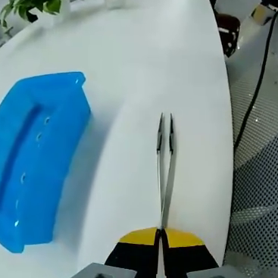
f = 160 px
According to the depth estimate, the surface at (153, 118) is 0.176 m from the camera.
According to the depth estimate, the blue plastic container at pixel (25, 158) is 0.159 m from the camera.
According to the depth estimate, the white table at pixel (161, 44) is 0.267 m from the camera.
